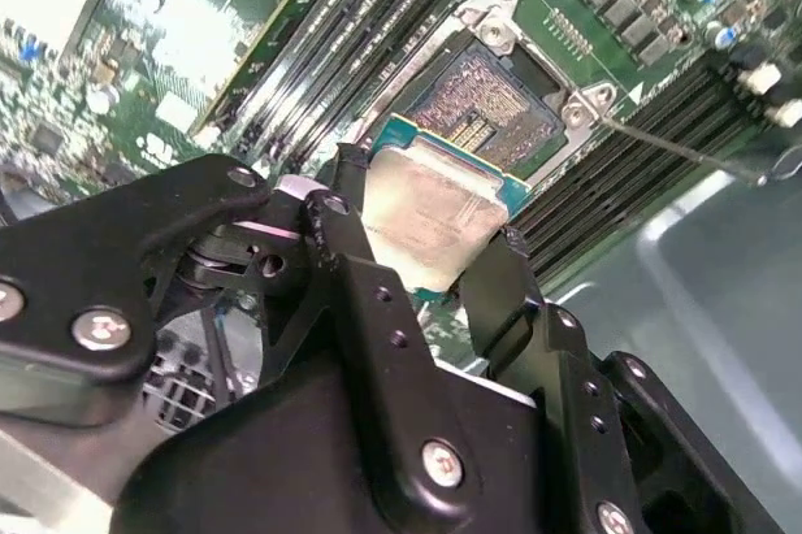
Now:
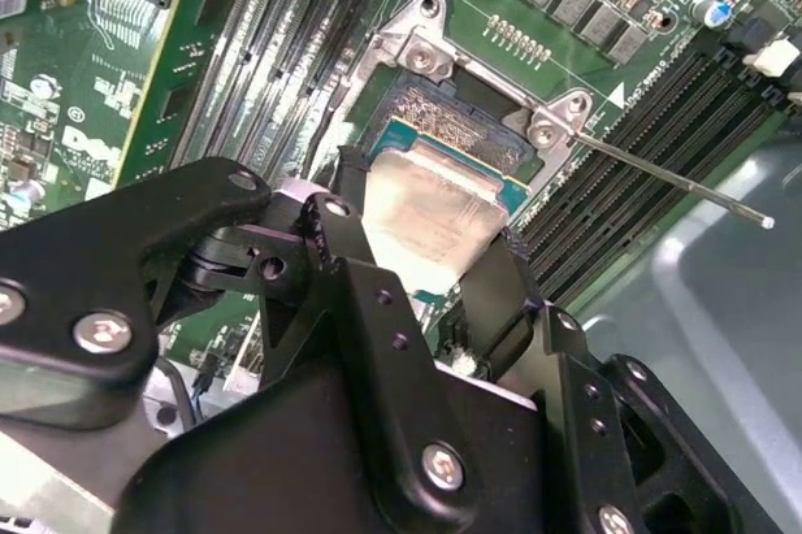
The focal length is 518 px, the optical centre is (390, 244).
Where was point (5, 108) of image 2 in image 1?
[108, 13]
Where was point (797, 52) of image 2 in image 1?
[779, 76]
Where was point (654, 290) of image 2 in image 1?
[640, 263]
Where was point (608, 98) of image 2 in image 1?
[629, 94]
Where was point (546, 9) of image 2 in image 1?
[597, 11]
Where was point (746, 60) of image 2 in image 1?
[742, 76]
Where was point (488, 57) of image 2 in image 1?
[542, 43]
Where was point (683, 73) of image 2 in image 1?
[688, 83]
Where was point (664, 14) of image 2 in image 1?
[684, 32]
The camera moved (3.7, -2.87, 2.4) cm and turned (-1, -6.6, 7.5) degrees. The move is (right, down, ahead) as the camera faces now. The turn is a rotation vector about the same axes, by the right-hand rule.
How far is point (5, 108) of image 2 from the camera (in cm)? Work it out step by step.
In image 1: (108, 13)
Lens distortion: small
With the camera's turn undone = (108, 13) rotated by (1, 6.6, -7.5) degrees = (153, 49)
Disparity in x = 153 - 5 = 148 px
Pixels from centre = 153 - 390 = -237 px
Depth = (focal length * move right - pixels from centre * move ahead) / disparity = (518 * 3.7 - (-237) * 2.4) / 148 = (1916.6 - (-568.8)) / 148 = 2485.4 / 148 = 16.8 cm
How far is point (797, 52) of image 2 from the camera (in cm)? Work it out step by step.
In image 1: (779, 76)
Lens distortion: small
With the camera's turn undone = (779, 76) rotated by (1, 6.6, -7.5) degrees = (855, -10)
Disparity in y = -10 - 52 = -62 px
Pixels from centre = -10 - 244 = -254 px
Depth = (focal length * move down - pixels from centre * move ahead) / disparity = (518 * (-2.87) - (-254) * 2.4) / (-62) = (-1486.66 - (-609.6)) / (-62) = -877.06 / (-62) = 14.1 cm
